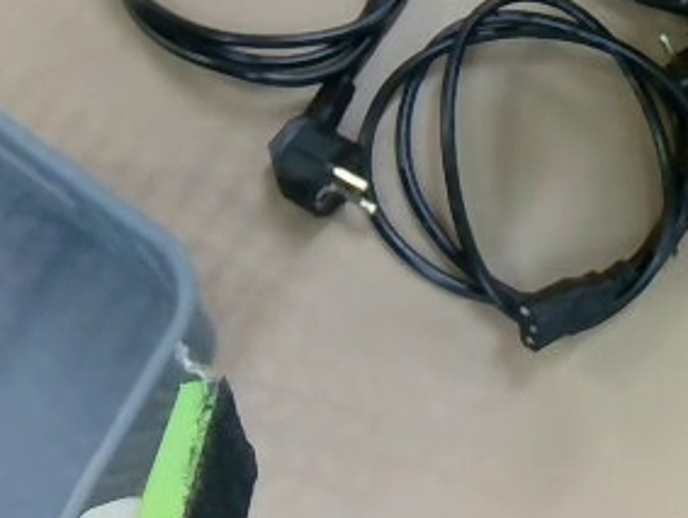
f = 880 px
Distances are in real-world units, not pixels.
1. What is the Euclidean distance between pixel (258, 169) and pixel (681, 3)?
0.231 meters
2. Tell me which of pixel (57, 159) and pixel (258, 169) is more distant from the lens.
pixel (258, 169)
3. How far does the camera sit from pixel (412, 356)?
0.393 meters
